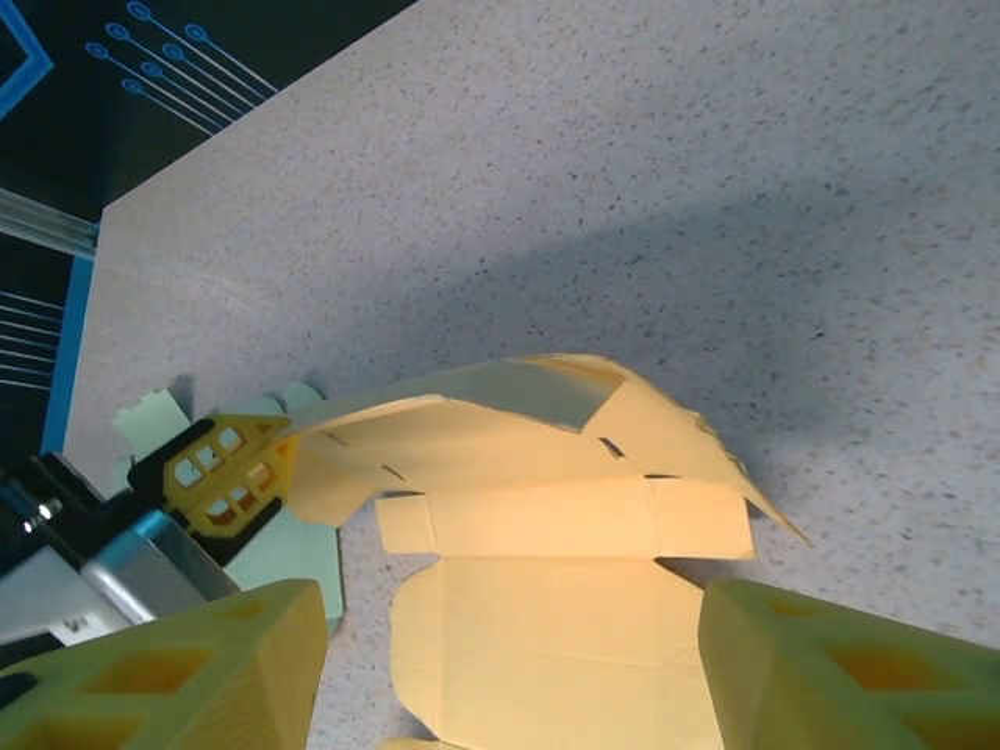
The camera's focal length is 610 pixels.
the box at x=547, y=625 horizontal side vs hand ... Right.
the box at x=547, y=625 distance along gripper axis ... 16 centimeters.
